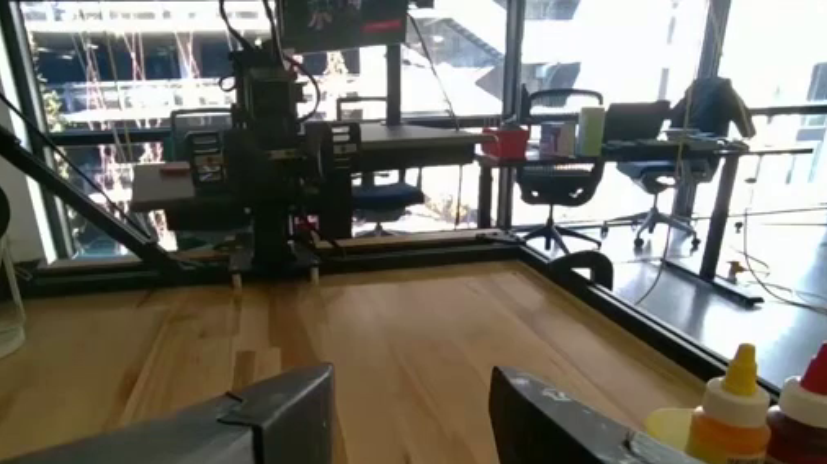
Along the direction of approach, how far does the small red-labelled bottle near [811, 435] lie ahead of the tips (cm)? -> 12.4 centimeters.
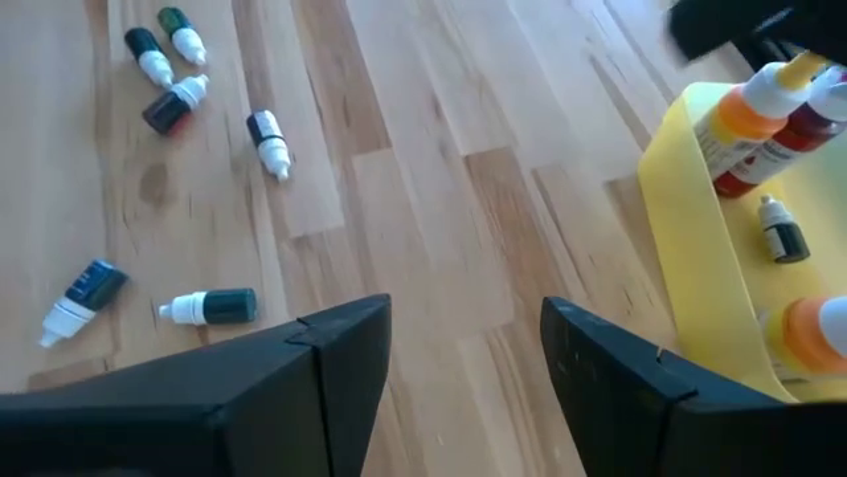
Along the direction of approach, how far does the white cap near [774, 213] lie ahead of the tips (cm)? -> 18.0 centimeters.
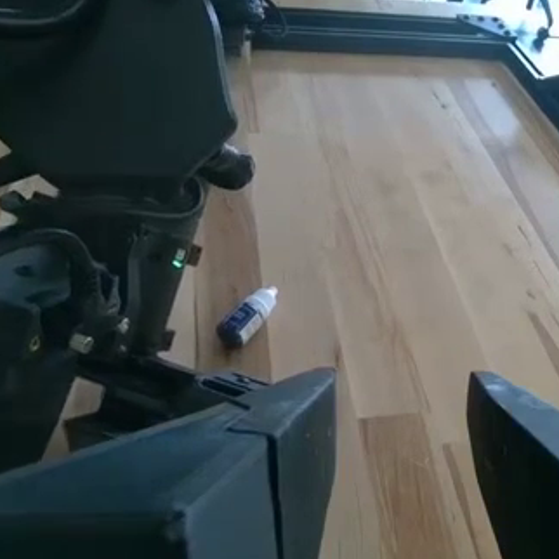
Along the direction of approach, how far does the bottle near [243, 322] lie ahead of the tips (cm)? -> 21.3 centimeters.
